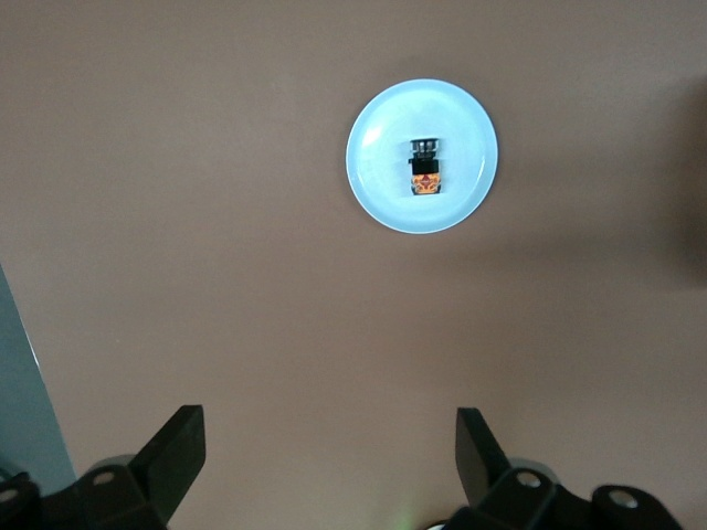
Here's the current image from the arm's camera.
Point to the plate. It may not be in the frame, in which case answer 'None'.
[377, 165]
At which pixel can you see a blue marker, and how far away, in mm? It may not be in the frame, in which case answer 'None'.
None
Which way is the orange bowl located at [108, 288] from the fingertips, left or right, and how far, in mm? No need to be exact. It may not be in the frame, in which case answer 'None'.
None
